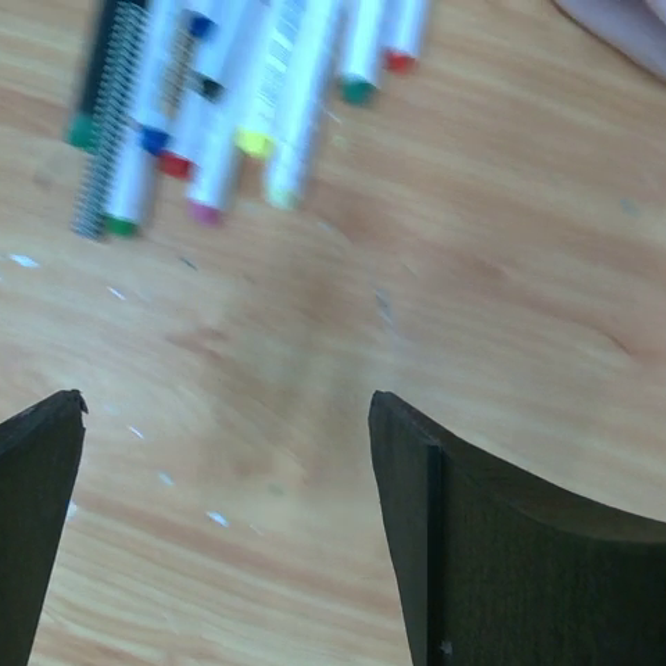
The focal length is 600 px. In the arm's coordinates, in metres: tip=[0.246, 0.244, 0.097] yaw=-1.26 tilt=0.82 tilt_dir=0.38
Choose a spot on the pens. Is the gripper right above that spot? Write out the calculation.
Pens: at (228, 97)
Spot straight below the gripper: (248, 371)
Offset right in the image ≈ -0.005 m
Offset up in the image ≈ 0.097 m
Image right, in the arm's axes = (cos(yaw), sin(yaw)) = (cos(-1.26), sin(-1.26)) = (0.306, -0.952)
Image up, in the arm's axes = (-sin(yaw), cos(yaw)) = (0.952, 0.306)
Move = offset right × image right + offset up × image up = -0.005 × (0.306, -0.952) + 0.097 × (0.952, 0.306) = (0.091, 0.034) m
Goal = tip + move = (0.246, 0.244) + (0.091, 0.034) = (0.337, 0.278) m
Distance to move = √(0.091² + 0.034²) = 0.097 m
Lined up (within 0.02 m)? 0.097 ≥ 0.02, so no
